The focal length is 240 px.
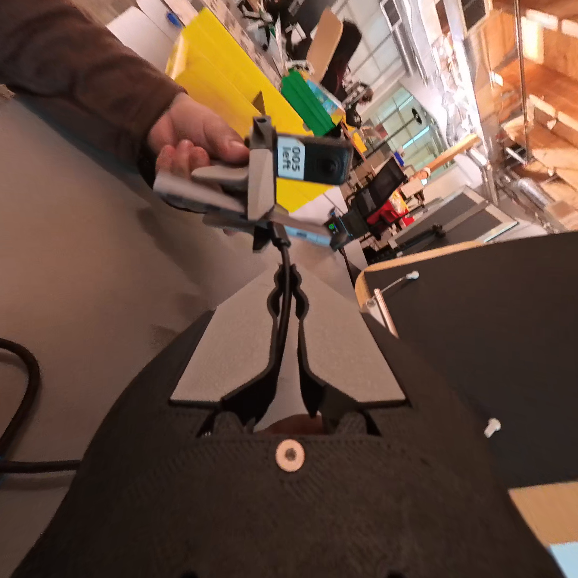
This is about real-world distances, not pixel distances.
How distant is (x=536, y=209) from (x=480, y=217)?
6045mm

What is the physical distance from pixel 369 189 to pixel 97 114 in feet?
9.57

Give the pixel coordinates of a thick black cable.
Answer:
(28, 391)

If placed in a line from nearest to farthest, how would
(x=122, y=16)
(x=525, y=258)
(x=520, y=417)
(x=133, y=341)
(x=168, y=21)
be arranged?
(x=133, y=341)
(x=520, y=417)
(x=525, y=258)
(x=122, y=16)
(x=168, y=21)

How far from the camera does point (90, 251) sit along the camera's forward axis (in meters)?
0.19

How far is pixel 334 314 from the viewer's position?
0.309ft

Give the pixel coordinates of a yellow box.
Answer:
[225, 78]

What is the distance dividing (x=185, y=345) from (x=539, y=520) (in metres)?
0.38

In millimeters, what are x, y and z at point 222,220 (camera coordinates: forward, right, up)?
(194, -53, 55)

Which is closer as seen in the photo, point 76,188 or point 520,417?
point 76,188

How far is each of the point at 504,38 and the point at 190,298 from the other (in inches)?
262.02

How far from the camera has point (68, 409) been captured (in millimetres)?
143

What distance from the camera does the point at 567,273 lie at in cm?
33.8

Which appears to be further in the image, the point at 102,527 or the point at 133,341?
the point at 133,341

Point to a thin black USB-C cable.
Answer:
(283, 312)

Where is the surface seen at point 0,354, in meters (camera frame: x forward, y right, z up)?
(0.134, -0.159, -0.036)

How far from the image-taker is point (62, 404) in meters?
0.14

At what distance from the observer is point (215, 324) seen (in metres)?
0.09

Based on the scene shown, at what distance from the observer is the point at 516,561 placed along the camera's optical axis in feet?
0.12

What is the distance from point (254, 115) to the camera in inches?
13.40
